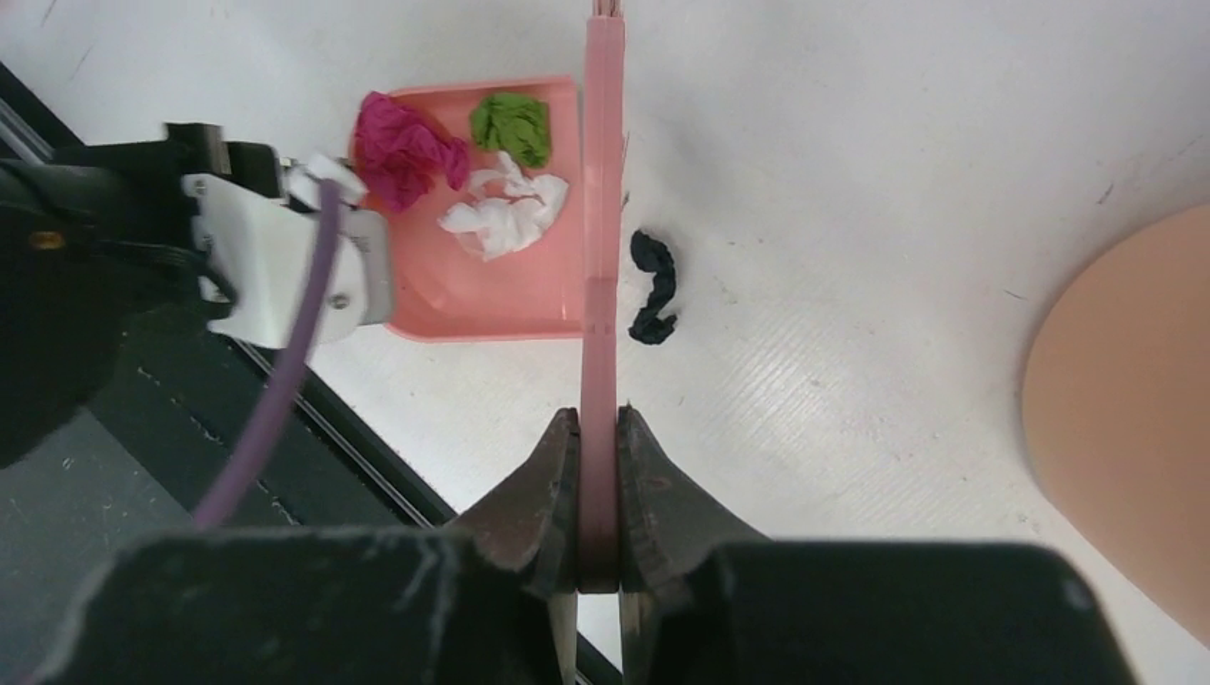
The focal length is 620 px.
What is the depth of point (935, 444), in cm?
36.3
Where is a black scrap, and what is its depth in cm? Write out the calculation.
Location: (652, 328)
Edge pixels: (652, 344), (655, 239)
Size in pixels = sqrt((655 - 652)**2 + (344 - 239)**2) = 105 px
True size ~ 6.3 cm
Distance = focal length * true size / size in pixels = 620 * 6.3 / 105 = 37.2 cm
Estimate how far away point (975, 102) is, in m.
0.336
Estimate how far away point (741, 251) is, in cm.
37.0
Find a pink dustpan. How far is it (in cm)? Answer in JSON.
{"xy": [510, 298], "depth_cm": 39.2}
